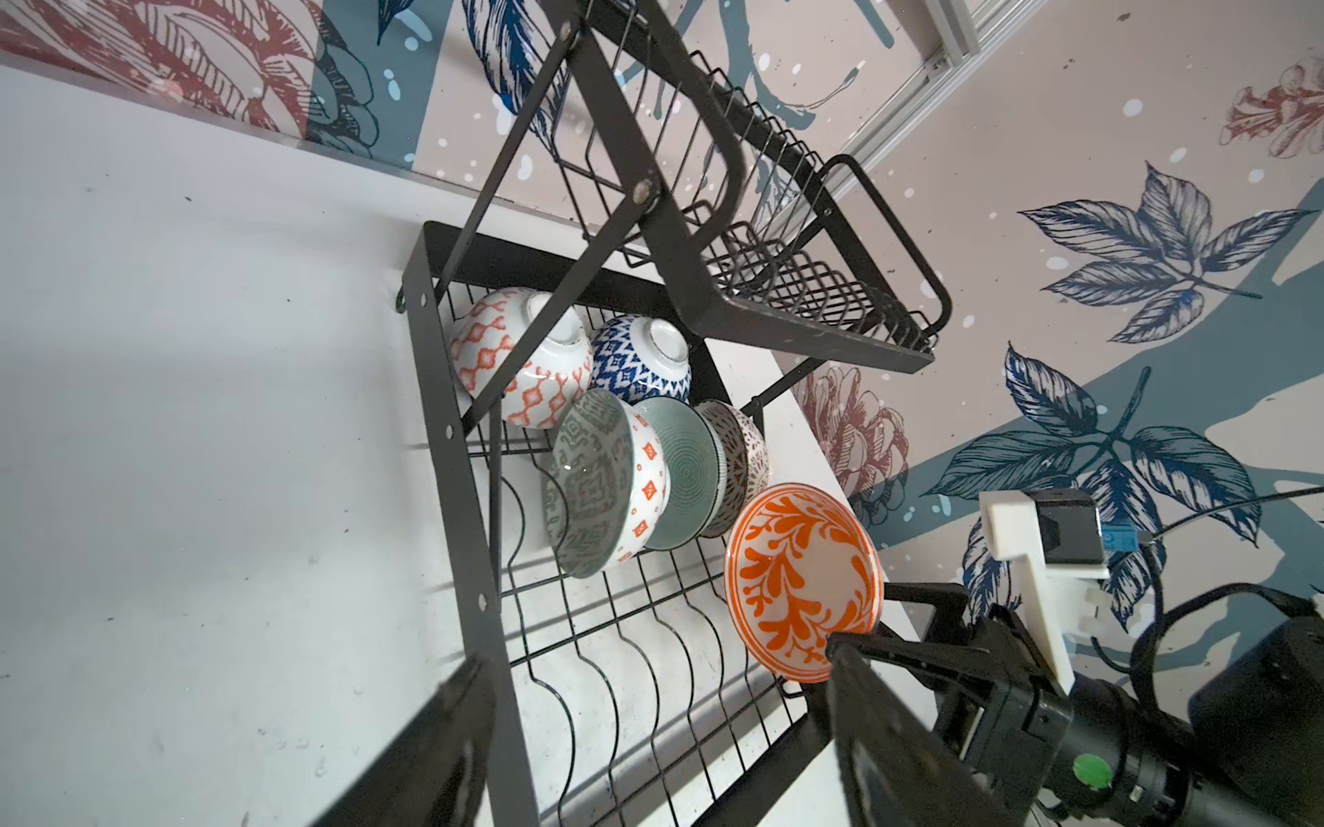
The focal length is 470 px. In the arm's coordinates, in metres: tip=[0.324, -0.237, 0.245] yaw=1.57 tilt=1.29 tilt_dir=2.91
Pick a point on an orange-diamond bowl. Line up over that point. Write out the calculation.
Orange-diamond bowl: at (602, 486)
Where the gripper would land: (372, 776)
Error right in the picture ≈ 0.065 m
Error up in the picture ≈ 0.140 m
Picture right, in the arm's axes = (cos(yaw), sin(yaw)) = (cos(1.57), sin(1.57)) = (0.001, 1.000)
Picture up, in the arm's axes = (-sin(yaw), cos(yaw)) = (-1.000, 0.001)
Move = error right · picture right + error up · picture up = 0.065 · (0.001, 1.000) + 0.140 · (-1.000, 0.001) = (-0.140, 0.065) m
Target = tip + move = (0.324, -0.237) + (-0.140, 0.065) = (0.184, -0.172) m
Length of the move = √((-0.140)² + 0.065²) = 0.154 m
Lined up already (within 0.02 m)? 0.154 ≥ 0.02, so no
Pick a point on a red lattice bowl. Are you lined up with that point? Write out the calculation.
Red lattice bowl: at (487, 337)
Where the gripper would land: (372, 776)
Error right in the picture ≈ -0.029 m (measured parallel to the ground, though from here the point appears right of the landing spot)
Error up in the picture ≈ 0.228 m
Picture right, in the arm's axes = (cos(yaw), sin(yaw)) = (cos(1.57), sin(1.57)) = (0.001, 1.000)
Picture up, in the arm's axes = (-sin(yaw), cos(yaw)) = (-1.000, 0.001)
Move = error right · picture right + error up · picture up = -0.029 · (0.001, 1.000) + 0.228 · (-1.000, 0.001) = (-0.228, -0.029) m
Target = tip + move = (0.324, -0.237) + (-0.228, -0.029) = (0.096, -0.266) m
Length of the move = √((-0.228)² + (-0.029)²) = 0.230 m
Lined up (within 0.02 m)? 0.230 ≥ 0.02, so no
